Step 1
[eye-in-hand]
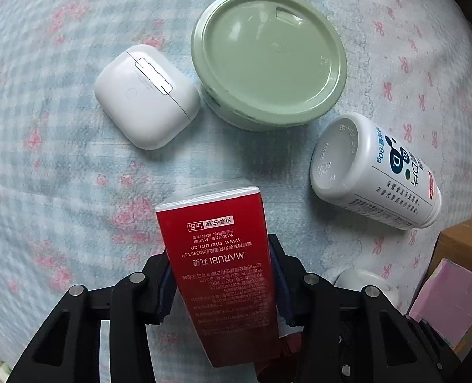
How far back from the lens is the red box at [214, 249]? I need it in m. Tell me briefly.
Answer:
The depth is 0.086 m.
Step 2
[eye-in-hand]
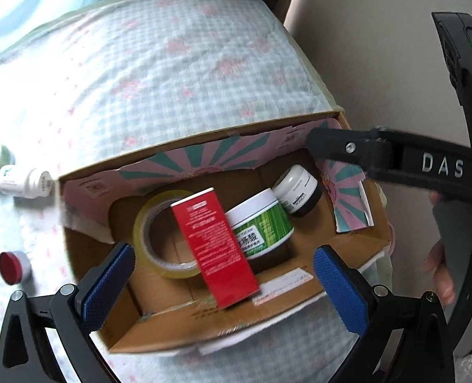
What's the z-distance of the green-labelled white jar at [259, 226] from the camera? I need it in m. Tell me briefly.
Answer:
Approximately 0.218 m.
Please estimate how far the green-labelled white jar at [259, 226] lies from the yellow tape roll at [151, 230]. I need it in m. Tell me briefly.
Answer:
~0.141 m
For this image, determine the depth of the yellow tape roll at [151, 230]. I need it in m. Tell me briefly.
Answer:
0.258 m or so.
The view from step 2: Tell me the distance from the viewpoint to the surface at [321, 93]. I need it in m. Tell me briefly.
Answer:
Around 0.352 m.
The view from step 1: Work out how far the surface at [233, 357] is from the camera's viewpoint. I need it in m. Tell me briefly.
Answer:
Estimated at 0.095 m.
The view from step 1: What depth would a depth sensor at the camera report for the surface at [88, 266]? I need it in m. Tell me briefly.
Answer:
0.114 m, roughly.
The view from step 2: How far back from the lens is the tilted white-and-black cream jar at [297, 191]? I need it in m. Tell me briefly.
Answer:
Approximately 0.235 m.
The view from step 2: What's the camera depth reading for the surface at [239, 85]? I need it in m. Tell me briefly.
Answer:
Roughly 0.324 m.
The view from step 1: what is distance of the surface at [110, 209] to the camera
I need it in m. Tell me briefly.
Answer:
Estimated at 0.111 m.
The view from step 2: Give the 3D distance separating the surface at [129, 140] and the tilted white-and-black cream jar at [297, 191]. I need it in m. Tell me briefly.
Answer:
It comes to 0.250 m.
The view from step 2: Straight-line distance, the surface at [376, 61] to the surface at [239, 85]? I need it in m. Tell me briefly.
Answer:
I'd say 0.398 m.
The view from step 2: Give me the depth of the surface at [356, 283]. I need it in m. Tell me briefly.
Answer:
Estimated at 0.074 m.
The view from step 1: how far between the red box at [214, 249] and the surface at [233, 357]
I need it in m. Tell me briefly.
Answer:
Somewhere around 0.073 m.
